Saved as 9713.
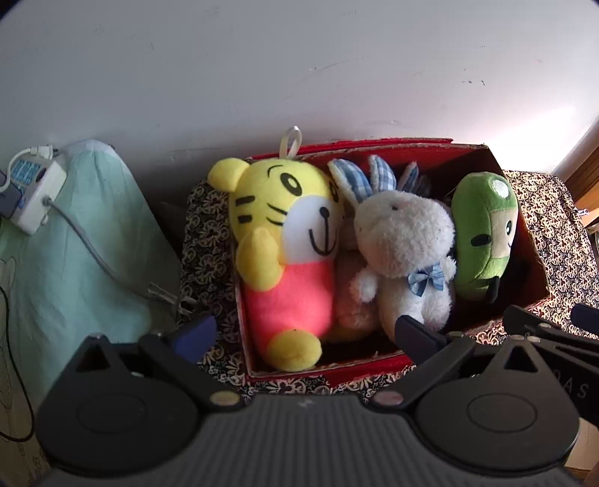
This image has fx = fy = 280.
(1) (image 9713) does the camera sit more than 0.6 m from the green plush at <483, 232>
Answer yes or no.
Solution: no
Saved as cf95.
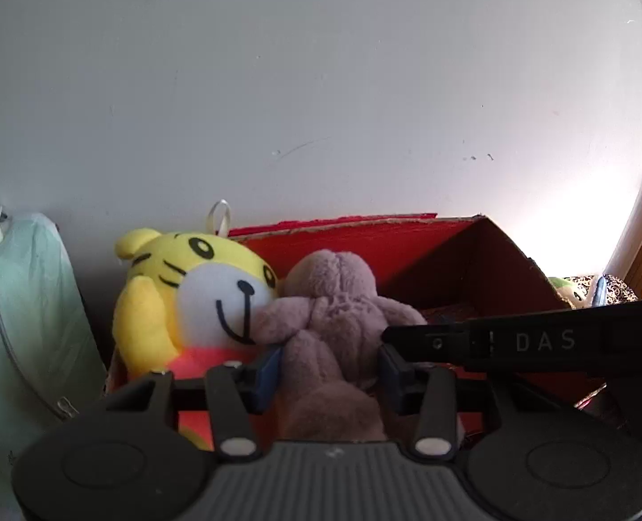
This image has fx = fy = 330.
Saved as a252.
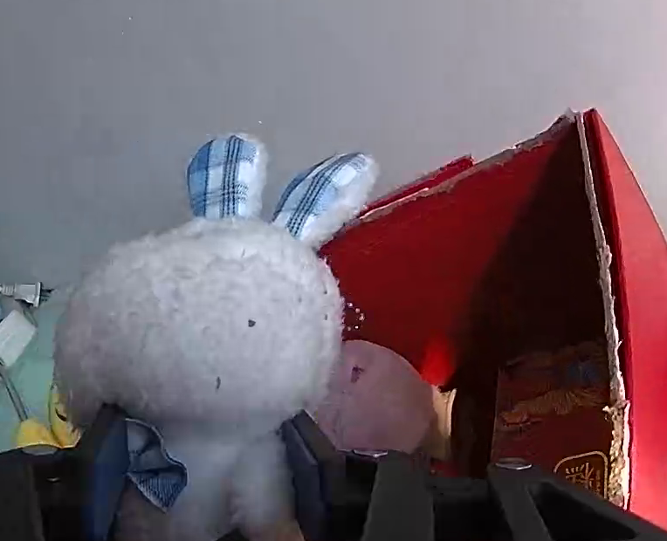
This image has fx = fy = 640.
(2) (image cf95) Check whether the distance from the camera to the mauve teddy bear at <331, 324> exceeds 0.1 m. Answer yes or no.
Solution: yes
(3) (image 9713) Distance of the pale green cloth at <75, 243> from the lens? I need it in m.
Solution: Looks like 0.235 m.
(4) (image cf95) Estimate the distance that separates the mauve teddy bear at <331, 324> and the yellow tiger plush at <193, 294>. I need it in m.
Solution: The distance is about 0.075 m.
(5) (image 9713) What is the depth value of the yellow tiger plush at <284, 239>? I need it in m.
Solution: Roughly 0.205 m from the viewpoint.
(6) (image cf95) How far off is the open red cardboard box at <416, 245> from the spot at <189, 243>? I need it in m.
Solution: Looks like 0.191 m.
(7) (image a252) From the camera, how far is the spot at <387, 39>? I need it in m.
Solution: Looks like 0.302 m.
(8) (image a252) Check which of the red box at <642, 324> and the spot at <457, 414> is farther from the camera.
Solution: The spot at <457, 414>.
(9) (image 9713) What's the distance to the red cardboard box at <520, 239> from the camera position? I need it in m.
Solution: It's roughly 0.239 m from the lens.
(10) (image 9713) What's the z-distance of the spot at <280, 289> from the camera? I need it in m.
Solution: Roughly 0.208 m.
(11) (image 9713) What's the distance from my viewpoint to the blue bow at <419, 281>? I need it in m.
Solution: The depth is 0.205 m.
